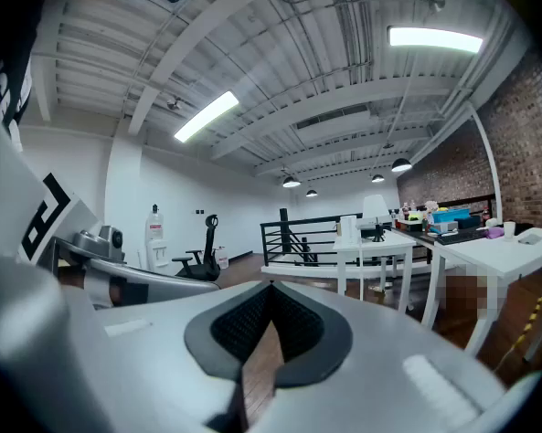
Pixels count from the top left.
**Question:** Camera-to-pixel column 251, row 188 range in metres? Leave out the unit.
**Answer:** 4.4

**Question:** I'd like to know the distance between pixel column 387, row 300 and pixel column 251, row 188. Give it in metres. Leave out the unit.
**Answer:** 4.2

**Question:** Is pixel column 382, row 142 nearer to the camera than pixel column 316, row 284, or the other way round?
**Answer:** pixel column 316, row 284

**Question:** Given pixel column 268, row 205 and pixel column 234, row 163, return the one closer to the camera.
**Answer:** pixel column 234, row 163

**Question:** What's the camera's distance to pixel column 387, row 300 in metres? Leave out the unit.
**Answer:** 1.1

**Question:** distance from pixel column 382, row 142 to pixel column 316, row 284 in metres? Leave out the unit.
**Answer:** 3.7

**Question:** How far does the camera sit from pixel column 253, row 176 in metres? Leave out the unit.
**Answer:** 4.5

